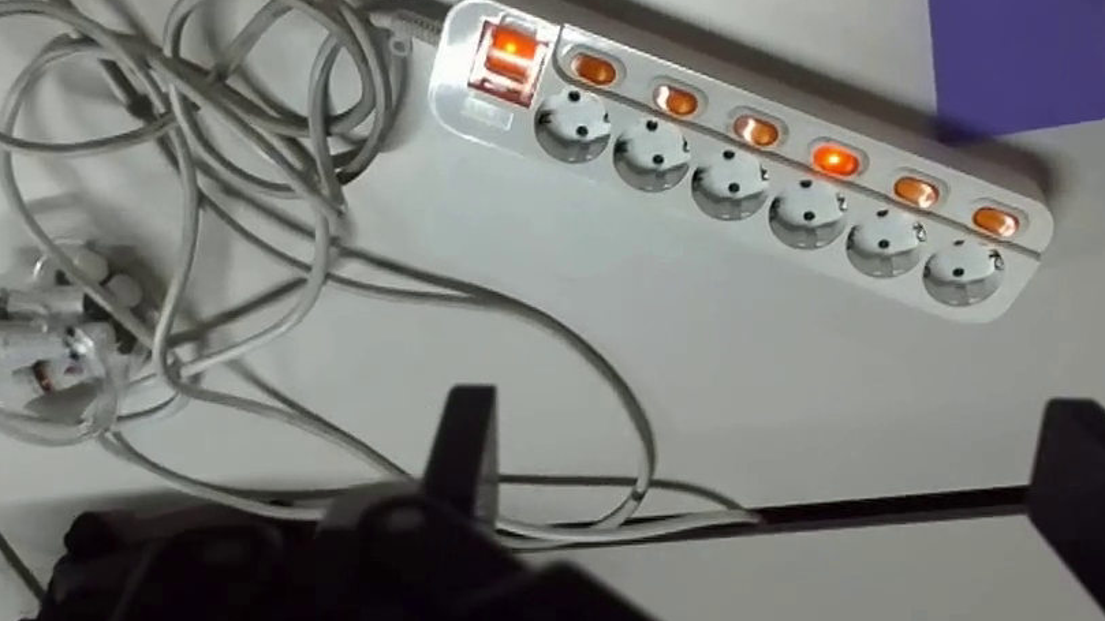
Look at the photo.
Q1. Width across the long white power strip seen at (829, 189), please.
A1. To fit around the long white power strip seen at (829, 189), the fingers should spread 8.0 cm.

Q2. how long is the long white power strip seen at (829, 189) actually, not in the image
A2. The estimated length of the long white power strip seen at (829, 189) is 31.3 cm.

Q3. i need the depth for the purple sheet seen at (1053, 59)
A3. The purple sheet seen at (1053, 59) is at a depth of 48.1 cm.

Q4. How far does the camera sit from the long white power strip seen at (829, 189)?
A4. In camera coordinates, the long white power strip seen at (829, 189) has a depth of 50.1 cm.

